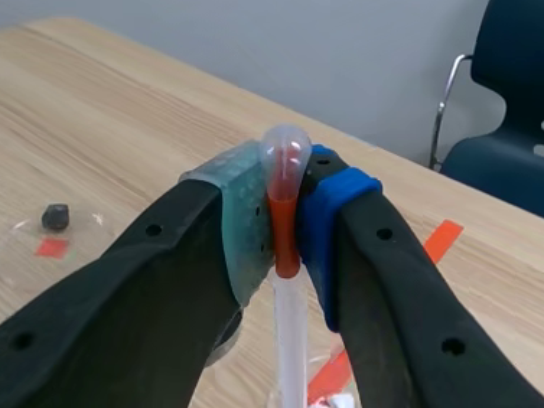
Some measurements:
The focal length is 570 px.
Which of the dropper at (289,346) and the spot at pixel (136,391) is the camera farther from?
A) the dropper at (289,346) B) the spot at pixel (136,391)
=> A
